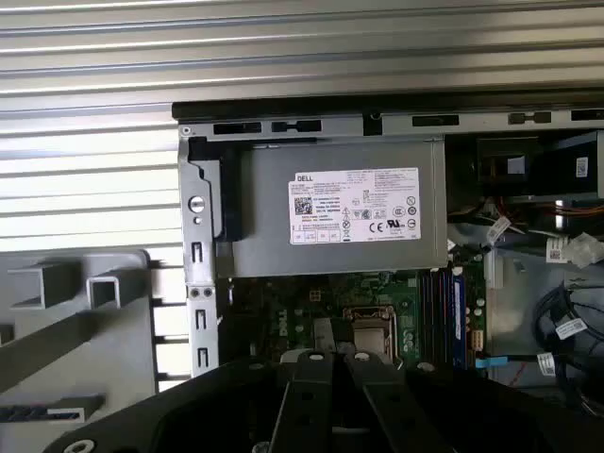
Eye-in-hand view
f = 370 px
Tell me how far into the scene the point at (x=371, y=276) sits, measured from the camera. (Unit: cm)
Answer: 36.8 cm.
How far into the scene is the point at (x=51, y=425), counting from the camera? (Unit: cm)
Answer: 38.0 cm.
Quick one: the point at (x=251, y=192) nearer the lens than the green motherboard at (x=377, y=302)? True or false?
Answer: True.
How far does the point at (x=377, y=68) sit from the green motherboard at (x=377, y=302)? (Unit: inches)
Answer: 9.1 in.
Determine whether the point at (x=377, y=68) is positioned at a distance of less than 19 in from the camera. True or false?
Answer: True.
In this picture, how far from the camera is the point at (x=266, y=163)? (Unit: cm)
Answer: 22.0 cm.
